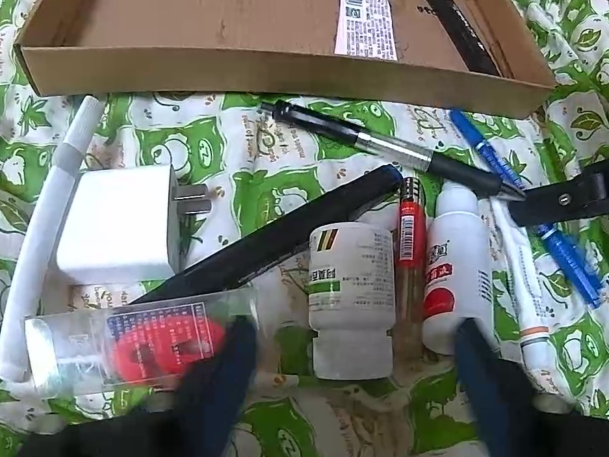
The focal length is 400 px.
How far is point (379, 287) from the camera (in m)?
0.14
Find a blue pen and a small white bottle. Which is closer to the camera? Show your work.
Blue pen: at (561, 247), depth ≈ 19.3 cm
Small white bottle: at (459, 291), depth ≈ 15.2 cm
Depths: 15.2 < 19.3
Closer: small white bottle
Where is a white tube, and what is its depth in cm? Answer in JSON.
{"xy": [55, 197], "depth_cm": 12.6}
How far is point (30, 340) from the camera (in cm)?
10.1
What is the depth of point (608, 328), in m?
0.18
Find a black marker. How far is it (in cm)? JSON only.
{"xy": [413, 156], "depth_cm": 19.3}
